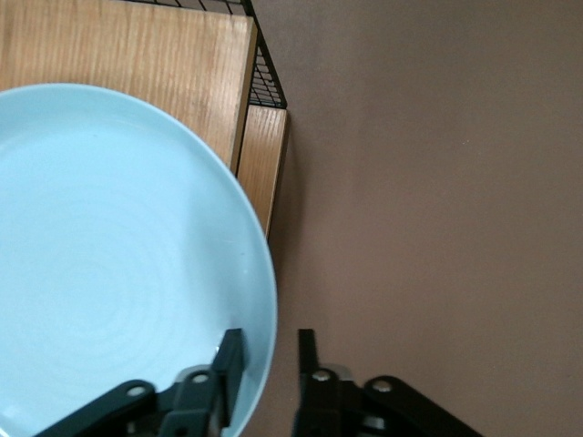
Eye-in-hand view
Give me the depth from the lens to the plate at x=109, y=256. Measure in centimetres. Maybe 16.1 centimetres.
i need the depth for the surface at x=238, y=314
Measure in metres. I'd estimate 0.155 metres.
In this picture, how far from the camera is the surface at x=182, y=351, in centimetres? Somewhere near 16.0 centimetres.
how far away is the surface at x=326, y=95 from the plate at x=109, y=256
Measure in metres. About 0.229 metres, straight-line.
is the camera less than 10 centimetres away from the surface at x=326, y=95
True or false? false
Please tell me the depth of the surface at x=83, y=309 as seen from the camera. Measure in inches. The surface at x=83, y=309 sits about 6.5 inches away.
